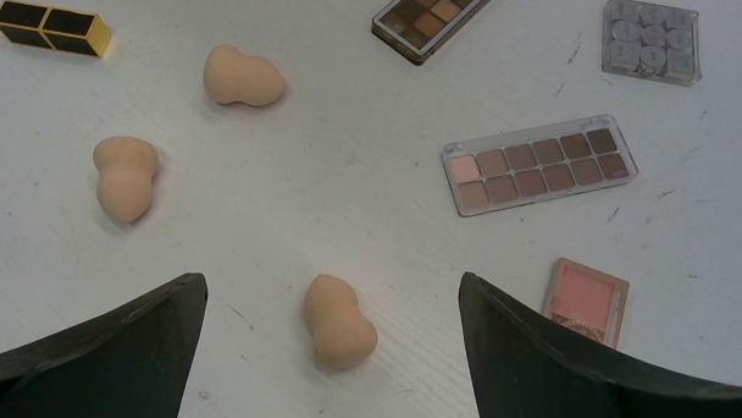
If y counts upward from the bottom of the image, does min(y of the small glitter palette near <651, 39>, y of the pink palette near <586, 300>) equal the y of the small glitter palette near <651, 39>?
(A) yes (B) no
B
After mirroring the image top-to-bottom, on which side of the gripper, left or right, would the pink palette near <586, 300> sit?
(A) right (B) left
A
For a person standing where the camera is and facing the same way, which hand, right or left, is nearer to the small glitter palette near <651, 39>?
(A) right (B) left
A
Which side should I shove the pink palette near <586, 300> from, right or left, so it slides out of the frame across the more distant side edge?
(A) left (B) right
B
